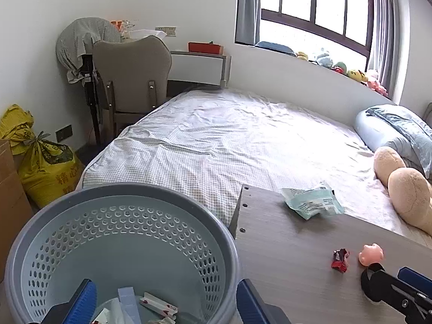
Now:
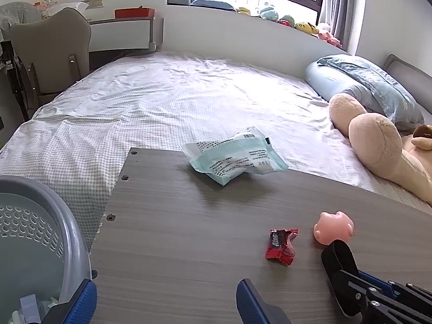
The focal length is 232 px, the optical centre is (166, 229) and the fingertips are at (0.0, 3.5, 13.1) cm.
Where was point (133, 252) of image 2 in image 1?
[258, 253]
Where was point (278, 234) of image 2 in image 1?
[339, 252]
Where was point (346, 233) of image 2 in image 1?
[379, 258]
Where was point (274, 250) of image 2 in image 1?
[337, 262]
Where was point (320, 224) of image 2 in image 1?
[363, 252]
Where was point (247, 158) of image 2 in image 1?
[322, 203]
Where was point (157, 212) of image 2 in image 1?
[267, 230]
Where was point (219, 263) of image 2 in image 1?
[306, 266]
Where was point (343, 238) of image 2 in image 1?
[378, 261]
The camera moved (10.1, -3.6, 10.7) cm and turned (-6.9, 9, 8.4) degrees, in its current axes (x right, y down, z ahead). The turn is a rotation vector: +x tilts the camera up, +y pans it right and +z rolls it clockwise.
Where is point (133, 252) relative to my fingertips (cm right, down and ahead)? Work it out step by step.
Match in image 1: (258, 253)
Lens distortion: too large to triangulate
Depth ~ 18.7 cm
Right of the camera = (x - centre x) * depth / focal length = (133 - 166) * 18.7 / 232 = -2.7 cm
Down from the camera = (y - centre y) * depth / focal length = (252 - 229) * 18.7 / 232 = 1.9 cm
Offset = (right, down, depth) - fingertips = (-2.7, 1.9, 18.7) - (0.0, 3.5, 13.1) = (-2.7, -1.6, 5.6) cm
If I closed now, would that point be between the fingertips? no
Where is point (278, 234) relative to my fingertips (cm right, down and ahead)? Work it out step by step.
Match in image 1: (339, 252)
Lens distortion: large, but it mostly cancels out here
With the camera's turn undone = (339, 252) rotated by (6.9, -9, -8.4) degrees = (288, 203)
Shift in y = 203 - 234 = -31 px
Pixels from centre = 203 - 229 = -26 px
Depth = (focal length * move down - pixels from centre * move ahead) / shift = (232 * (-3.6) - (-26) * 10.7) / (-31) = (-835.2 - (-278.2)) / (-31) = -557 / (-31) = 18.0 cm
Right of the camera ~ 9.5 cm
Down from the camera ~ 0.4 cm
Offset = (right, down, depth) - fingertips = (9.5, 0.4, 18.0) - (0.0, 3.5, 13.1) = (9.5, -3.1, 4.9) cm
If I closed now, would that point be between the fingertips? no
